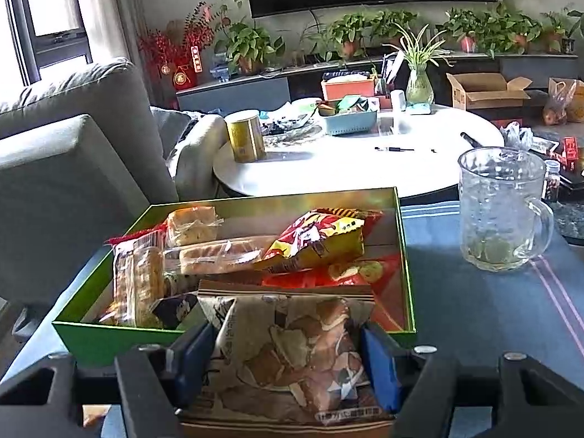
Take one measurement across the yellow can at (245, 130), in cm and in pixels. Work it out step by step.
Actual size ≈ 11.8 cm
Edges: (241, 112), (252, 161)
Apparent size = √((252 - 241)² + (161 - 112)²) = 50 px
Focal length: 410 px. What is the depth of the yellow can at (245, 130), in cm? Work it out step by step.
Distance from the camera = focal length · actual size / apparent size = 410 · 11.8 / 50 = 96.8 cm
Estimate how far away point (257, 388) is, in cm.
10.9
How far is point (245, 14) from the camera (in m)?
2.10
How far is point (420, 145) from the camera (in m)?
0.87
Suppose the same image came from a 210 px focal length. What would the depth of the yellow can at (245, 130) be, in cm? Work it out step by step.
Distance from the camera = focal length · actual size / apparent size = 210 · 11.8 / 50 = 49.6 cm
